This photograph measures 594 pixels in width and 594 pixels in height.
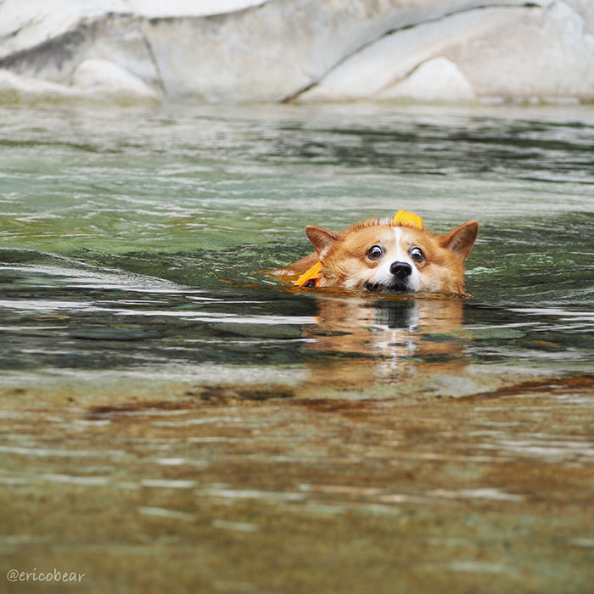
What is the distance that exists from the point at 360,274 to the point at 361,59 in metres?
17.0

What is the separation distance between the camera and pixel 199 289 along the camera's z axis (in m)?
5.15

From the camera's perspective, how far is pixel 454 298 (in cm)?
531

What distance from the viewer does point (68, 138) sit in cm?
1299

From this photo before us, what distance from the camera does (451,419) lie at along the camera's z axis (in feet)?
8.52

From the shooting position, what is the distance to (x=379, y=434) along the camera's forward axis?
2.43m

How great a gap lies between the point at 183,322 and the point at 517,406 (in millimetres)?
1735

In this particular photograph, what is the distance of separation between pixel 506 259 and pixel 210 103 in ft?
49.9

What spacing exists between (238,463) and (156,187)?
24.6ft

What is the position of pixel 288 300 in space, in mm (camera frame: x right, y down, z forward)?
(-44, 19, 4898)

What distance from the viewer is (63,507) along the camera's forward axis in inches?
74.7

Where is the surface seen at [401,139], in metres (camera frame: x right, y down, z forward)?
(1.53, -2.30, 14.46)

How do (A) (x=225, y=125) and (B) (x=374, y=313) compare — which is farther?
(A) (x=225, y=125)

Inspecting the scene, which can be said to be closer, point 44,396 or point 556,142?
point 44,396

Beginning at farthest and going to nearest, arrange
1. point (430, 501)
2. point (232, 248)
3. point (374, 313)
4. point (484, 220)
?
1. point (484, 220)
2. point (232, 248)
3. point (374, 313)
4. point (430, 501)

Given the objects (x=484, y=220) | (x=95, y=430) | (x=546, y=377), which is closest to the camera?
(x=95, y=430)

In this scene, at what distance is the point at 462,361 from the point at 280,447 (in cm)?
127

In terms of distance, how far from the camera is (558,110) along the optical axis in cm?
2045

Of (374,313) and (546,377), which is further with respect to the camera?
(374,313)

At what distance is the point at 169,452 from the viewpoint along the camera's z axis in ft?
7.38

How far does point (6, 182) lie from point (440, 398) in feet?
23.2

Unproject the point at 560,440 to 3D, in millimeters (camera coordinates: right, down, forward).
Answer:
(645, 352, 2424)

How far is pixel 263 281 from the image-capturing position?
5648 mm
